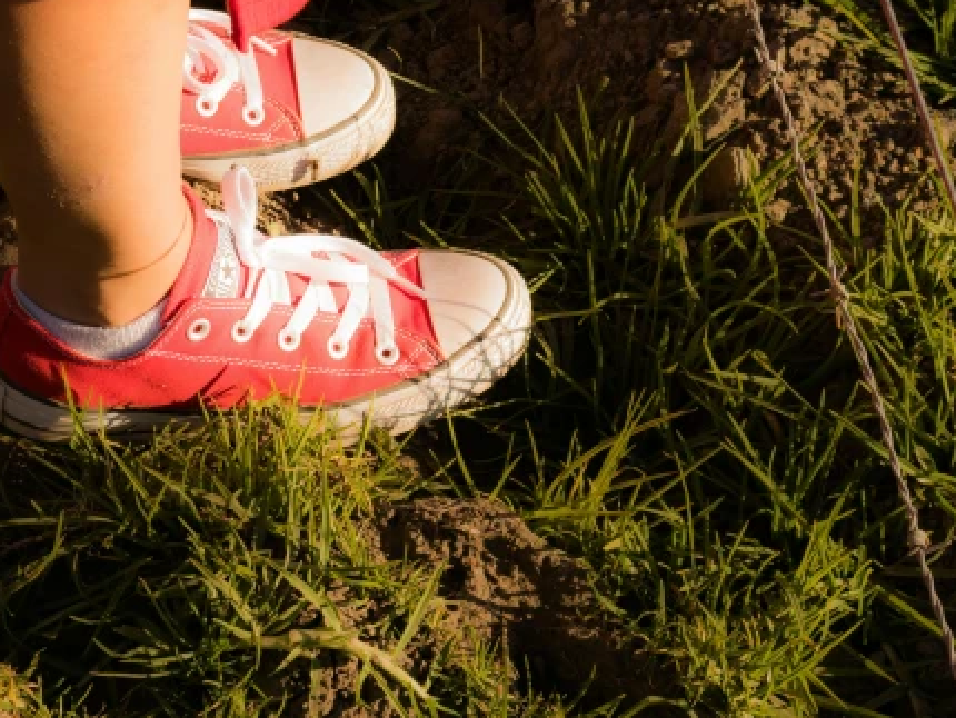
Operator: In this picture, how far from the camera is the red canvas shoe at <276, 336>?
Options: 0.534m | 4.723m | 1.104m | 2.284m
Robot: 1.104m
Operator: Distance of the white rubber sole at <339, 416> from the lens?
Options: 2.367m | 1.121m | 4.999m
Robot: 1.121m
